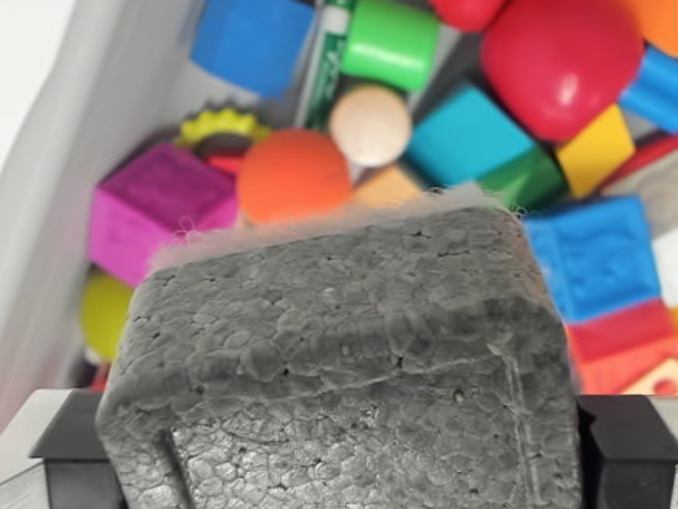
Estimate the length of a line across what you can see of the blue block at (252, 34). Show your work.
True span ≈ 5.1 cm
Edge pixels: (203, 15), (301, 53)
Apparent span = √((301 − 203)² + (53 − 15)²) = 105 px
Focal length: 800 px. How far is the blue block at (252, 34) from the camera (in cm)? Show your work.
Depth = focal length × true span / apparent span = 800 × 5.1 / 105 = 38.9 cm
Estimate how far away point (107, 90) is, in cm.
35.1
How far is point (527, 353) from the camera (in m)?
0.086
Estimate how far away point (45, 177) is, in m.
0.344
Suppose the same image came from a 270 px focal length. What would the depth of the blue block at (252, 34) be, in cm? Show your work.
Depth = focal length × true span / apparent span = 270 × 5.1 / 105 = 13.1 cm
